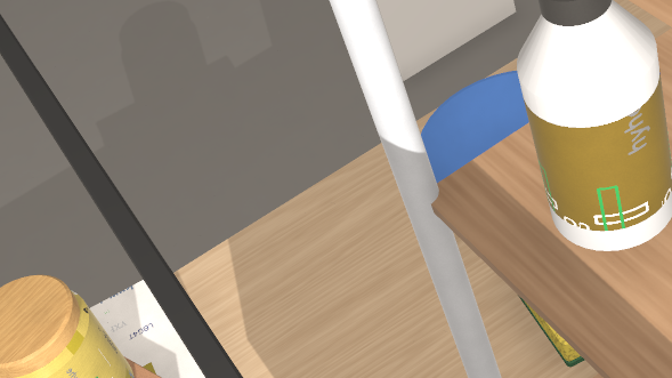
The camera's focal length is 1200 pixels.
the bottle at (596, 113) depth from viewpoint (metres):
0.51
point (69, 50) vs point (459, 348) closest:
point (459, 348)
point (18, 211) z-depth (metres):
2.30
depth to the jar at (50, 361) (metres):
0.77
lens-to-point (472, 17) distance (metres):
2.23
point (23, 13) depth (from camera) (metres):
2.78
